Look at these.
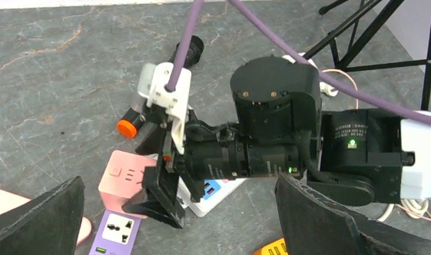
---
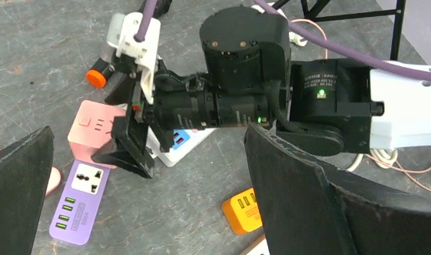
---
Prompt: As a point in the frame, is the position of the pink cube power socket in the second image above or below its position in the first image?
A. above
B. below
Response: A. above

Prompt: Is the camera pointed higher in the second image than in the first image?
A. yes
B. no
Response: B. no

